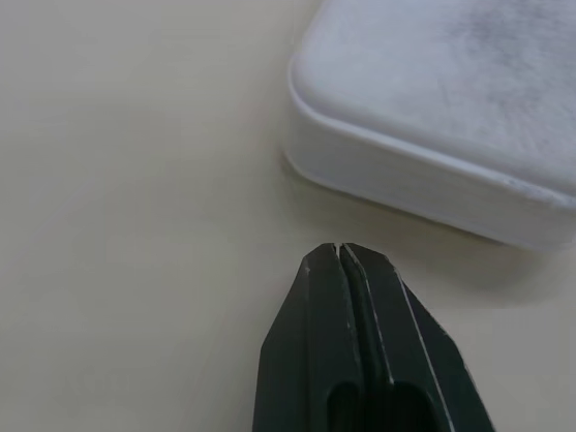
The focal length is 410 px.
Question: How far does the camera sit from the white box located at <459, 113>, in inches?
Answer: 3.4 inches

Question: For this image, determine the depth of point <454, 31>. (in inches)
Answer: 3.9 inches

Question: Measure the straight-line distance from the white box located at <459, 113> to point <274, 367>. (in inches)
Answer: 2.5 inches

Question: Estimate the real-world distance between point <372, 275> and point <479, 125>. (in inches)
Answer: 1.6 inches

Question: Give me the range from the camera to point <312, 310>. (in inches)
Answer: 2.6 inches

